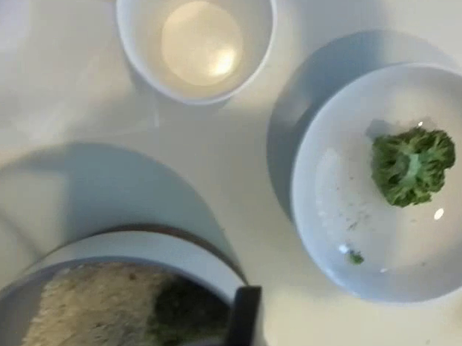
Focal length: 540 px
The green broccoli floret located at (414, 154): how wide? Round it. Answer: The physical width of the green broccoli floret located at (414, 154) comes out to 6 cm.
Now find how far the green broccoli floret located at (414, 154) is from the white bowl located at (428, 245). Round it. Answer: The estimated distance from the green broccoli floret located at (414, 154) to the white bowl located at (428, 245) is 9 cm.
